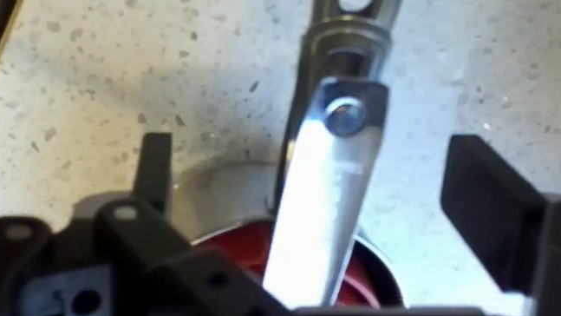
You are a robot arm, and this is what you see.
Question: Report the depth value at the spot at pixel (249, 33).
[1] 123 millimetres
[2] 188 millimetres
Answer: [2] 188 millimetres

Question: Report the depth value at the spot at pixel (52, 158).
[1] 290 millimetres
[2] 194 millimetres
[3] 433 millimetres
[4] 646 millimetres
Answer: [2] 194 millimetres

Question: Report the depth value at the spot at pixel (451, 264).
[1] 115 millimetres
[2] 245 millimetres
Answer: [2] 245 millimetres

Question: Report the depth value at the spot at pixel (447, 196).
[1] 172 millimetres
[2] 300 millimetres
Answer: [1] 172 millimetres

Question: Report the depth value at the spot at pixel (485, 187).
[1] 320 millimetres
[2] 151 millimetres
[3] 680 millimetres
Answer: [2] 151 millimetres

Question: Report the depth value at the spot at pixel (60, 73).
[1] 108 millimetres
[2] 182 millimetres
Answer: [2] 182 millimetres

